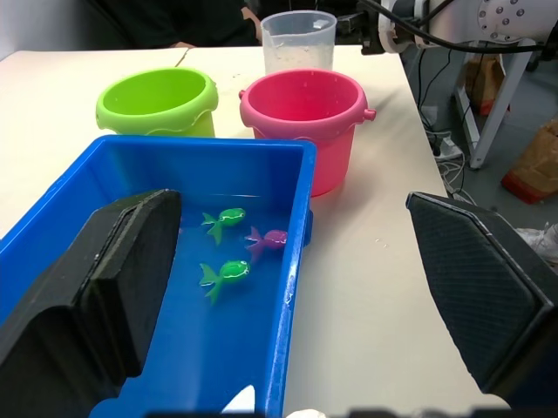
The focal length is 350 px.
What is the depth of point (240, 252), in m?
0.283
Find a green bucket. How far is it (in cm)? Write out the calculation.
Location: (173, 113)
Opposite edges: (99, 99), (217, 102)
Size in the image = √((217 − 99)² + (102 − 99)²) = 118 px
Physical size ≈ 11.5 cm
Distance from the camera = focal length × physical size / size in the image = 350 × 11.5 / 118 = 34.1 cm
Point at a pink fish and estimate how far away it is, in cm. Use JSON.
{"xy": [274, 239], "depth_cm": 28.4}
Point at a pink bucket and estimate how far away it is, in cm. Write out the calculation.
Location: (315, 104)
Opposite edges: (271, 74), (350, 154)
Size in the image = √((350 − 271)² + (154 − 74)²) = 112 px
Physical size ≈ 11.6 cm
Distance from the camera = focal length × physical size / size in the image = 350 × 11.6 / 112 = 36.2 cm
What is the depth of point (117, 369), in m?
0.067
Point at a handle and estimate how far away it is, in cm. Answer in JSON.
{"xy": [369, 113], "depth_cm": 30.0}
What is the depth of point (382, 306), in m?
0.251
